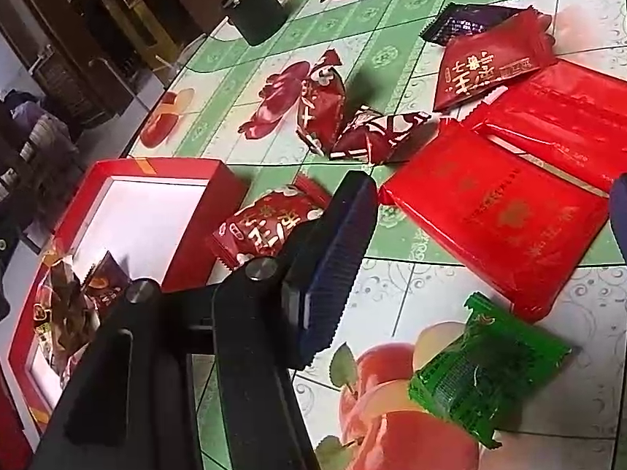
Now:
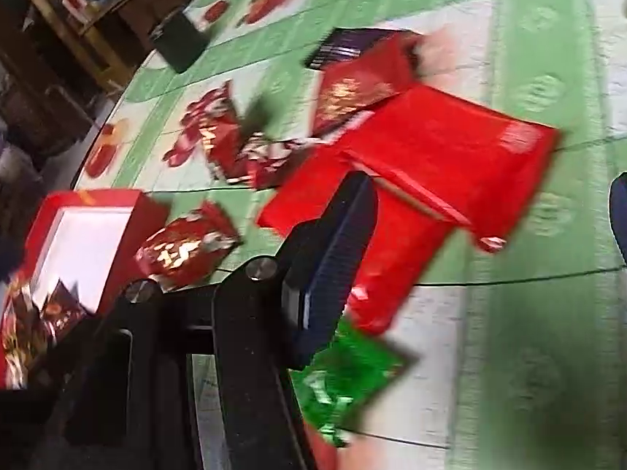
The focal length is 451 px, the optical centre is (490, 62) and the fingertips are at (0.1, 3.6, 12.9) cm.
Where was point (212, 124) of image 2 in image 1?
[314, 93]
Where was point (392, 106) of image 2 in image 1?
[533, 82]
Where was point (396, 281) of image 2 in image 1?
[557, 261]
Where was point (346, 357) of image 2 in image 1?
[505, 345]
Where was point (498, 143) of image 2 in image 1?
out of view
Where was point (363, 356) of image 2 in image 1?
[528, 343]
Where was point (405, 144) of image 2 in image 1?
[556, 120]
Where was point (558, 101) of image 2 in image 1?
out of view
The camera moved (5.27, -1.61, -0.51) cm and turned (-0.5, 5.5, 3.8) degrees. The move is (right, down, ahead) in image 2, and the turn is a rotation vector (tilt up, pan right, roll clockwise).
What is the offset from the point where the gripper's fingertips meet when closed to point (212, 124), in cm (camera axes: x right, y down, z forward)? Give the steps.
Same point in image 1: (314, 93)
Lens distortion: too large to triangulate
Estimated depth ≈ 25.6 cm
Right of the camera ≈ -18.5 cm
Down from the camera ≈ 4.1 cm
Offset = (right, down, depth) - fingertips = (-18.5, 4.1, 25.6) - (0.1, 3.6, 12.9) = (-18.6, 0.5, 12.7) cm
Between the fingers? no
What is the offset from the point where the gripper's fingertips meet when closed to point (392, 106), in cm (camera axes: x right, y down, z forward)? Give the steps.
Same point in image 1: (533, 82)
Lens distortion: small
With the camera's turn undone = (533, 82) rotated by (0.5, -5.5, -3.8) degrees = (491, 77)
Shift in x = 491 - 392 = 99 px
Pixels from centre = 491 - 490 = 1 px
Depth = (focal length · move right - pixels from centre · move ahead) / shift = (451 · 5.27 - 1 · (-0.51)) / 99 = (2376.77 - (-0.51)) / 99 = 2377.28 / 99 = 24.0 cm
Right of the camera = (x - centre x) · depth / focal length = (392 - 490) · 24.0 / 451 = -5.2 cm
Down from the camera = (y - centre y) · depth / focal length = (106 - 62) · 24.0 / 451 = 2.3 cm
Offset = (right, down, depth) - fingertips = (-5.2, 2.3, 24.0) - (0.1, 3.6, 12.9) = (-5.3, -1.3, 11.1) cm
Between the fingers? no
